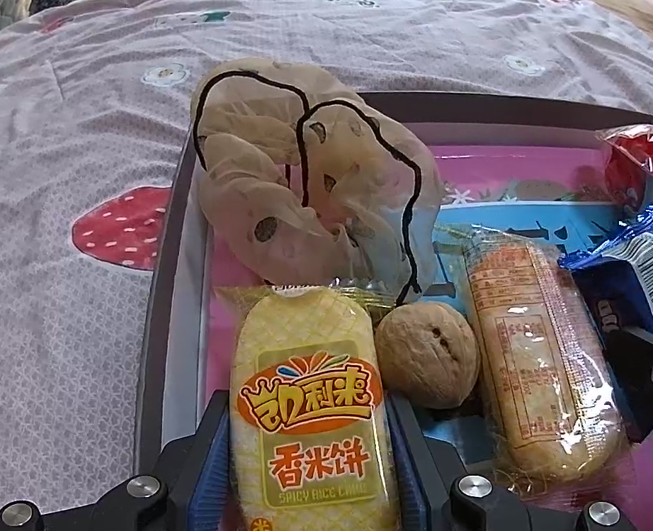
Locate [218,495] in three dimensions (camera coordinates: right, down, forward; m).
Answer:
(-0.024, 0.051, 0.086)

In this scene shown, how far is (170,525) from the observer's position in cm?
6.6

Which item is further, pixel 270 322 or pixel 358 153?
pixel 358 153

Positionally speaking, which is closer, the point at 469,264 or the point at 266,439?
the point at 266,439

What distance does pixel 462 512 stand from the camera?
7.0 centimetres

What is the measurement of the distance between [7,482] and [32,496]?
0.041ft

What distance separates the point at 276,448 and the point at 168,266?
7.5 centimetres

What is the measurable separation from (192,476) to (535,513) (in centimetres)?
7.0

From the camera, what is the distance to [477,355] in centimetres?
12.3

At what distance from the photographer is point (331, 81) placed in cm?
16.7

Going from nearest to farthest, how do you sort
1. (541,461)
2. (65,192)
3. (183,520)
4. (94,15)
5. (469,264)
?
1. (183,520)
2. (541,461)
3. (469,264)
4. (65,192)
5. (94,15)

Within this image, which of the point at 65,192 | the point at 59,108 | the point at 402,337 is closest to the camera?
the point at 402,337

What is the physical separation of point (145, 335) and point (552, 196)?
197 mm

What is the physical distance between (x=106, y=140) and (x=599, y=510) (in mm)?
282

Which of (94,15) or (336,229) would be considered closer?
(336,229)

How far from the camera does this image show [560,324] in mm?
121

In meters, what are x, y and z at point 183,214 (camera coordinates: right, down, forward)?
(-0.053, -0.019, 0.156)

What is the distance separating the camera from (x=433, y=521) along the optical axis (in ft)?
0.227

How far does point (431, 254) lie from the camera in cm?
15.4

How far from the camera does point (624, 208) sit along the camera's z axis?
188mm

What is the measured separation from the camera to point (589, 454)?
96 mm

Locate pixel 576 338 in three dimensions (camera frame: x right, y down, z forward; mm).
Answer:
(77, 22, 118)

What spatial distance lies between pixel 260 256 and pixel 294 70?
0.080m
